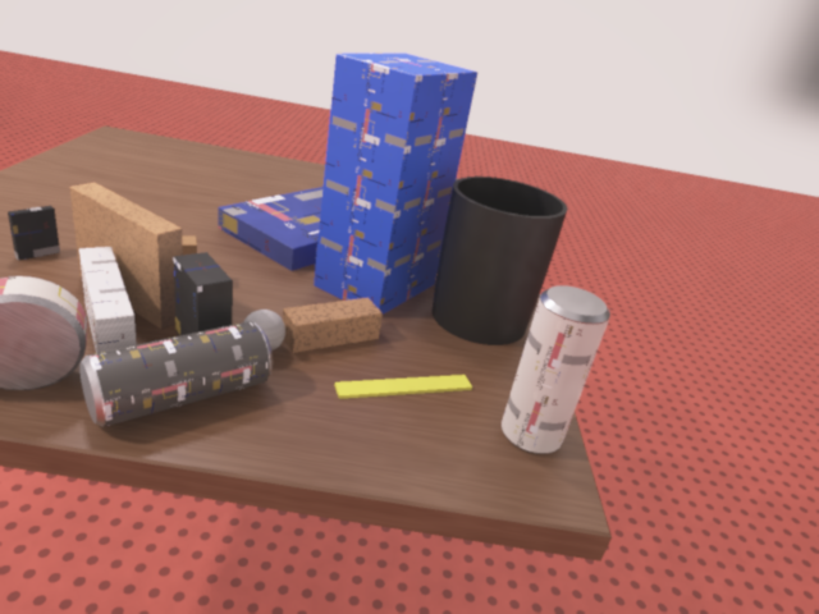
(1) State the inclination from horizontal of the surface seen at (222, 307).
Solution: 90 deg
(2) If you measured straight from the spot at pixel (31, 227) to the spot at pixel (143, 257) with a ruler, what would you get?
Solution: 18 centimeters
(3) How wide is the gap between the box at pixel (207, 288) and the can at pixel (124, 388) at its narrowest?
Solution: 1 centimeter
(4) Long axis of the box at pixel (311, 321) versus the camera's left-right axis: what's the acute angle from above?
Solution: 30 deg
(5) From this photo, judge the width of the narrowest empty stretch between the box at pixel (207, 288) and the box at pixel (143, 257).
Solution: 1 centimeter
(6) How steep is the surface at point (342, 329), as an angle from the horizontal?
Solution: 90 deg
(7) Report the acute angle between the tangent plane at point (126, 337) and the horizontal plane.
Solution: 90 deg
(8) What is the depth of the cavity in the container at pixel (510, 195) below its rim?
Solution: 14 centimeters
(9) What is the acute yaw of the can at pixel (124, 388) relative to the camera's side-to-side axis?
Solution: 37 deg
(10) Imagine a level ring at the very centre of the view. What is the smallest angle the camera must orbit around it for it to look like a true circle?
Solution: 61 deg
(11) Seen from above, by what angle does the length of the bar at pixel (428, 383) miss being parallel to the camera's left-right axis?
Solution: 18 deg
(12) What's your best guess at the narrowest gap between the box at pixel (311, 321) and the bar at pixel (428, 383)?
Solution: 6 centimeters
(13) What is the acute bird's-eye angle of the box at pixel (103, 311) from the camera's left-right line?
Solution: 60 deg
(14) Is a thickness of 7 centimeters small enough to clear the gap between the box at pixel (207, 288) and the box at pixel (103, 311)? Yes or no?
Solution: no
